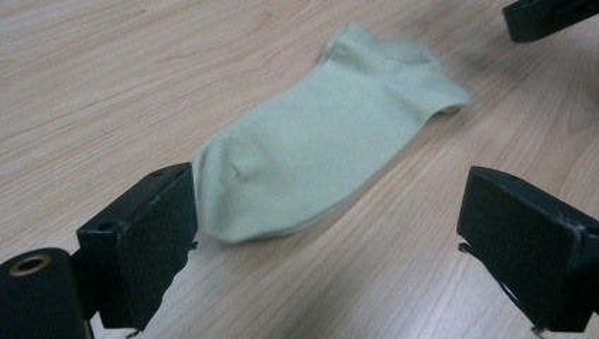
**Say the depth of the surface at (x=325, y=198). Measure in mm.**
roughly 162 mm

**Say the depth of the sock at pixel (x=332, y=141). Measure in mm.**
roughly 181 mm

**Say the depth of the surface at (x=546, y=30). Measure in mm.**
roughly 193 mm

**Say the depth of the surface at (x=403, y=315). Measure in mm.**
roughly 134 mm

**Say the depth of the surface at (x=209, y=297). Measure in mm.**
roughly 131 mm

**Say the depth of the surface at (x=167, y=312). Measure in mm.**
roughly 126 mm

